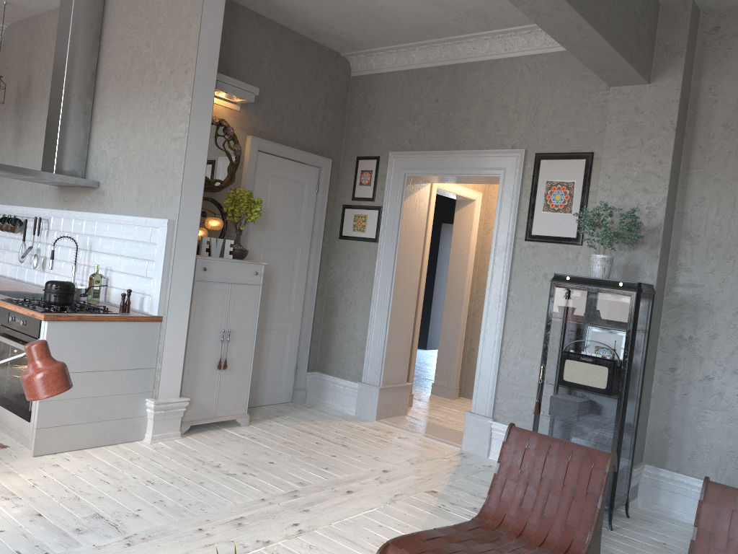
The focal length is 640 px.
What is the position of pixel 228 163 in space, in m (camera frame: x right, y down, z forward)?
(-1.35, -0.91, 5.13)

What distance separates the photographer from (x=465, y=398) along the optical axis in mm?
7193

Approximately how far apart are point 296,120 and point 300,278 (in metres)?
1.41

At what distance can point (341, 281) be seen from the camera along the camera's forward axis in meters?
6.04

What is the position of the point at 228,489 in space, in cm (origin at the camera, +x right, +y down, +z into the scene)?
(-97, 122, 366)

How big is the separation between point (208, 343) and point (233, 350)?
0.24 metres

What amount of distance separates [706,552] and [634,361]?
5.07 feet

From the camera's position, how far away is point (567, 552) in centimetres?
259

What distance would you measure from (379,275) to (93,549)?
11.1 ft

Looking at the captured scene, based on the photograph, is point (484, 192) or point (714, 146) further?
point (484, 192)

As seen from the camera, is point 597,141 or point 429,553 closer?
point 429,553

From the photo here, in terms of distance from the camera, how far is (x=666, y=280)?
4.24m

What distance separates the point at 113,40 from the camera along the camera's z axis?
5.01 metres

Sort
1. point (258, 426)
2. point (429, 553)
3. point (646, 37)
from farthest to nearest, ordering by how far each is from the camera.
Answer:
point (258, 426), point (646, 37), point (429, 553)

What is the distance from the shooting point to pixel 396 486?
4.06 meters

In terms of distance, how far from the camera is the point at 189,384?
4.58 meters

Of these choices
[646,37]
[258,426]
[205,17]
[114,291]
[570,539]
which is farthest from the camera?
[258,426]

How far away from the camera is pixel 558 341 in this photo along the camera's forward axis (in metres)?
4.03

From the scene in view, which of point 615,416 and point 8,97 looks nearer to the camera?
point 615,416

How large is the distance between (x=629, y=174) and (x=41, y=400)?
3947 millimetres

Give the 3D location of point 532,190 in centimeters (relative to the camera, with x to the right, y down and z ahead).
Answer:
(103, -66, 487)

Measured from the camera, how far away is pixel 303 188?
5779 millimetres

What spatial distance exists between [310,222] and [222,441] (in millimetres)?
2192
